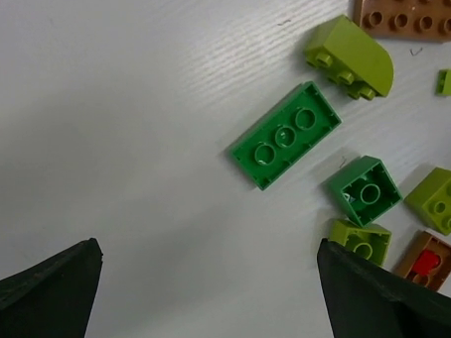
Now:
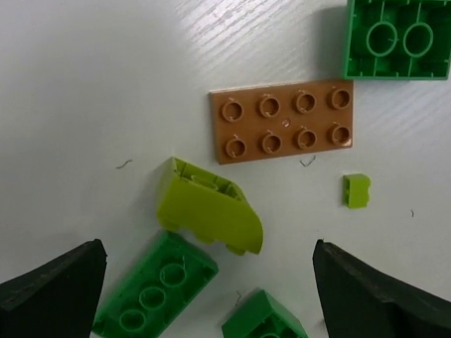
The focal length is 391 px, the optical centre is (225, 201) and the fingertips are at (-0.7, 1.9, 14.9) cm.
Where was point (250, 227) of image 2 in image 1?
[385, 69]
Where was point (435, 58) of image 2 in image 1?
out of view
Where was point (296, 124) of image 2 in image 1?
[421, 8]
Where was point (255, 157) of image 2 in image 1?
[385, 31]
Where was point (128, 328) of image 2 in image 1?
[261, 161]
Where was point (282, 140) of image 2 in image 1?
[409, 19]
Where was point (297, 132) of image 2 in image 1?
[420, 15]
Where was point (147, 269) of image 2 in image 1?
[284, 113]
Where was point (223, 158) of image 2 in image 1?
[364, 26]
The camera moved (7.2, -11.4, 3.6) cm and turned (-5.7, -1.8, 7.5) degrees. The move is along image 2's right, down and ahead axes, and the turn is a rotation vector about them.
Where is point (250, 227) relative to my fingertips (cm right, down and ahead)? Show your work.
Match in image 1: (385, 69)
Lens distortion: small
Corrected for the turn = (385, 69) rotated by (5.7, 1.8, -7.5) degrees = (384, 0)
Disparity in y = 0 - 227 = -227 px
Pixels from centre = 0 - 201 = -201 px
Depth = (focal length × move down - pixels from centre × move ahead) / disparity = (391 × (-11.4) - (-201) × 3.6) / (-227) = (-4457.4 - (-723.6)) / (-227) = -3733.8 / (-227) = 16.4 cm
Right of the camera = (x - centre x) × depth / focal length = (250 - 225) × 16.4 / 391 = 1.0 cm
Down from the camera = (y - centre y) × depth / focal length = (227 - 201) × 16.4 / 391 = 1.1 cm
Offset = (right, down, depth) - fingertips = (1.0, 1.1, 16.4) - (-0.7, 1.9, 14.9) = (1.7, -0.8, 1.5) cm
Is that point where the fingertips would close? no
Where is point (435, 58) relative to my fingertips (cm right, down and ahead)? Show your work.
Match in image 1: out of view, so can't triangulate
Depth by eye ≈ 16.3 cm
Right of the camera ≈ 8.9 cm
Down from the camera ≈ -6.0 cm
Offset = (right, down, depth) - fingertips = (8.9, -6.0, 16.3) - (-0.7, 1.9, 14.9) = (9.6, -7.9, 1.4) cm
Is that point where the fingertips would close? no
